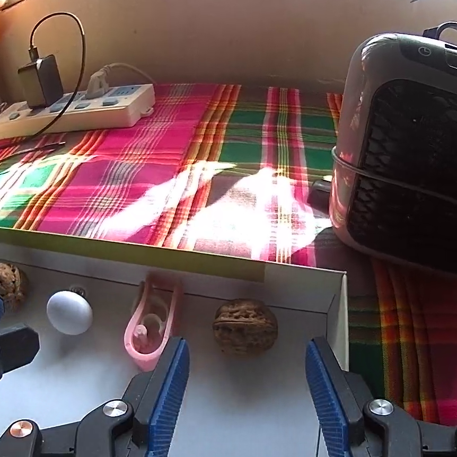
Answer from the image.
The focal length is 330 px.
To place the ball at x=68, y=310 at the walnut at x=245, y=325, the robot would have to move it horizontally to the right in the image.
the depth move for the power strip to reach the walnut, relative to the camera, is closer
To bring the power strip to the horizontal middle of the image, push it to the right.
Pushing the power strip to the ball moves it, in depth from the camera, closer
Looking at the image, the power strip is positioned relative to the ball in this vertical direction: up.
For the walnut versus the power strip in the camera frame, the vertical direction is down.
